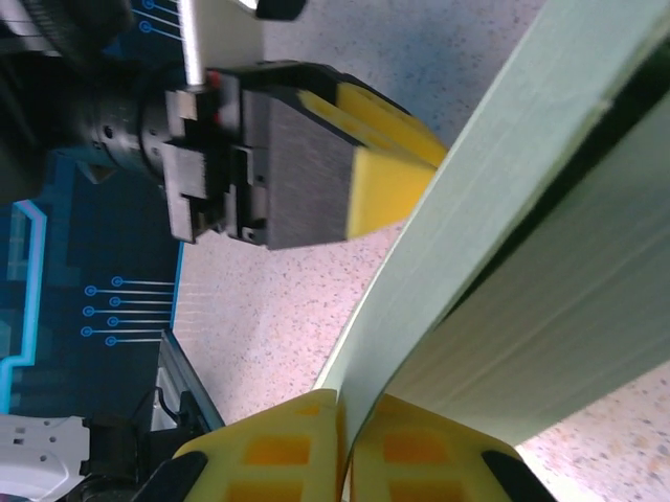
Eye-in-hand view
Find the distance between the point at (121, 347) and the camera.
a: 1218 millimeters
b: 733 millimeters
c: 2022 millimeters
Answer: b
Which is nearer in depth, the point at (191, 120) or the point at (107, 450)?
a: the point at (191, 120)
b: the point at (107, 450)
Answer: a
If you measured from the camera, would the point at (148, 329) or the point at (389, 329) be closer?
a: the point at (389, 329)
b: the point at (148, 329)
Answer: a
